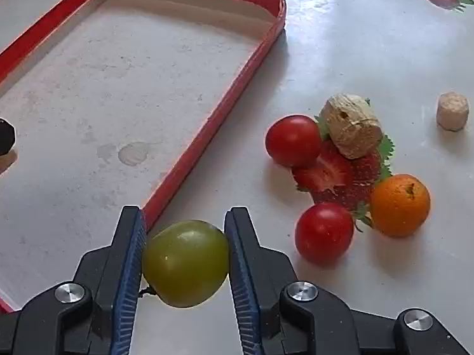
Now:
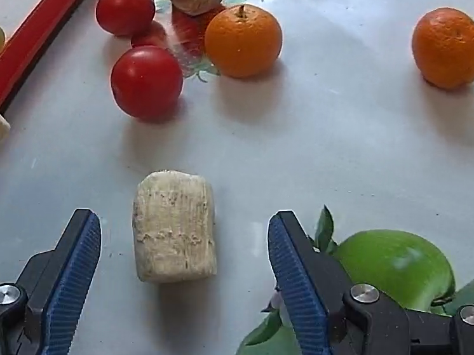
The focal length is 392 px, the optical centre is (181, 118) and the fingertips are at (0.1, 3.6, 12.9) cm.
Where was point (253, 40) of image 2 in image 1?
[414, 214]
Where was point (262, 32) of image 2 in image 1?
[422, 207]
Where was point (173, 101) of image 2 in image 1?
[343, 253]
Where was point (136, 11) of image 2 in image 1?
[307, 150]
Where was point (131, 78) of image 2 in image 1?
[320, 233]
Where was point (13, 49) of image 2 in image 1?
[183, 163]
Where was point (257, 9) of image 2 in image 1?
[420, 185]
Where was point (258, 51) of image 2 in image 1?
[415, 222]
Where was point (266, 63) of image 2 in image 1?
[415, 229]
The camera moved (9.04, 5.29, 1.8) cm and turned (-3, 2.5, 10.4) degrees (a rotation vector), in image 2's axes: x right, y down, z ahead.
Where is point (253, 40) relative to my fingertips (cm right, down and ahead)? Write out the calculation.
Same point in image 1: (414, 214)
Lens distortion: too large to triangulate
Depth ≈ 16.4 cm
Right of the camera = (x − centre x) × depth / focal length = (253 − 181) × 16.4 / 392 = 3.0 cm
Down from the camera = (y − centre y) × depth / focal length = (40 − 118) × 16.4 / 392 = -3.3 cm
From the fingertips = (right, down, depth) − fingertips = (3.0, -3.3, 16.4) − (0.1, 3.6, 12.9) = (2.9, -6.9, 3.5) cm
Between the fingers? no
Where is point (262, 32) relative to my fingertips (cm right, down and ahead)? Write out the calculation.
Same point in image 1: (422, 207)
Lens distortion: too large to triangulate
Depth ≈ 16.4 cm
Right of the camera ≈ 3.5 cm
Down from the camera ≈ -3.7 cm
From the fingertips = (right, down, depth) − fingertips = (3.5, -3.7, 16.4) − (0.1, 3.6, 12.9) = (3.4, -7.3, 3.5) cm
Between the fingers? no
